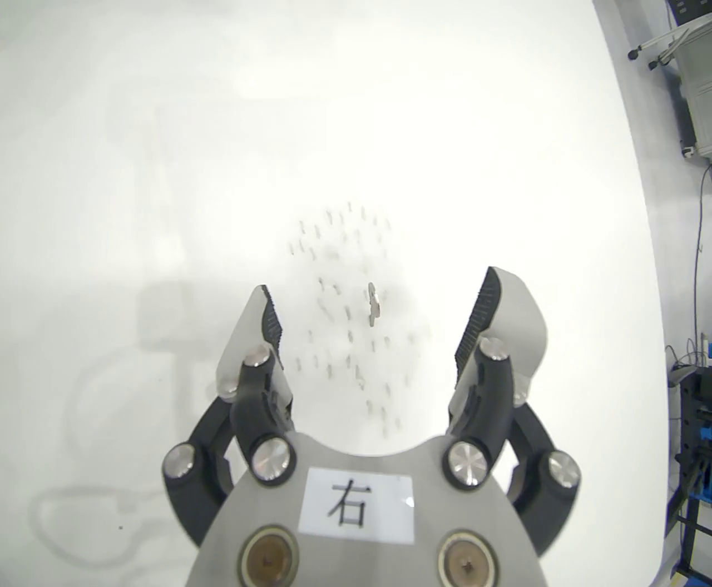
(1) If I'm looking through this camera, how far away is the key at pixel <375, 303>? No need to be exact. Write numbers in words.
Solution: sixteen centimetres
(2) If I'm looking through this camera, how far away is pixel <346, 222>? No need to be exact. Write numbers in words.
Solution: sixteen centimetres
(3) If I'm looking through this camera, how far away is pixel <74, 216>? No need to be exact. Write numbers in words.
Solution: twelve centimetres
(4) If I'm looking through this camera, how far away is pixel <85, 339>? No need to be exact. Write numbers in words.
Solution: twelve centimetres
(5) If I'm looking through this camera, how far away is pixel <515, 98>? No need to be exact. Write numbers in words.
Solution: twenty-one centimetres
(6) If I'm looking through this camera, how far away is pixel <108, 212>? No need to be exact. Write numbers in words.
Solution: twelve centimetres
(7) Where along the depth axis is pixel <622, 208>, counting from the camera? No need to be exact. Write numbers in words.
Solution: twenty-six centimetres
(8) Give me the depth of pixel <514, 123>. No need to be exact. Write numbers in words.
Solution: twenty-one centimetres
